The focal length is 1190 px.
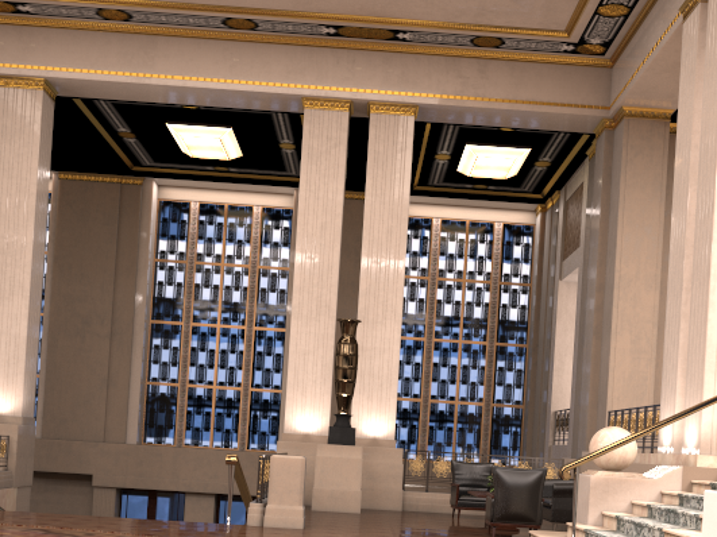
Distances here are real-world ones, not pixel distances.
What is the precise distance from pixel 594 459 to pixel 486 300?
1390cm

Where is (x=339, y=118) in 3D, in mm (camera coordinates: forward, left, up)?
(19154, 289, 2326)

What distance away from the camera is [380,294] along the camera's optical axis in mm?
18742

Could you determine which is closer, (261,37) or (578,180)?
(261,37)

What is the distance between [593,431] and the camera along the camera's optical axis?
18.4m

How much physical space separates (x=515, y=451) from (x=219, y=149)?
29.8 feet

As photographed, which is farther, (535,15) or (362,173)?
(362,173)

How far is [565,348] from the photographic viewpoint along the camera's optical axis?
23392mm

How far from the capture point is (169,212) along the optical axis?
2642 centimetres

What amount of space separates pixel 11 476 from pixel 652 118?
11.2m

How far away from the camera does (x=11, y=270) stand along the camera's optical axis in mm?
18808

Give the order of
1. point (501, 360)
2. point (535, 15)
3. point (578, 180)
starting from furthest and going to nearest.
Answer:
point (501, 360)
point (578, 180)
point (535, 15)

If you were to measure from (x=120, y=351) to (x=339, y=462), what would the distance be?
987 cm

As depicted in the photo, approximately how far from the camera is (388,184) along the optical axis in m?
19.0

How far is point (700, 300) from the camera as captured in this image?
12.6m

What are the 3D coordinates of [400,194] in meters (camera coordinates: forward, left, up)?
(18.97, -0.66, 1.13)

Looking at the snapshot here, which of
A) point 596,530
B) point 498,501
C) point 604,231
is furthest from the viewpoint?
point 604,231

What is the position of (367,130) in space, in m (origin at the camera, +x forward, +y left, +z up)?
(20.82, -0.17, 2.33)

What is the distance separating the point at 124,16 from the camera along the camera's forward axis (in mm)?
18824

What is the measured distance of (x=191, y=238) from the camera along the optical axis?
86.4ft

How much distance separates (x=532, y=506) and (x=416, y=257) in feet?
43.3

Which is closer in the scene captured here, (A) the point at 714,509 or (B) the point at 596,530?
(A) the point at 714,509

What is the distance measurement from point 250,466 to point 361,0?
1077 centimetres
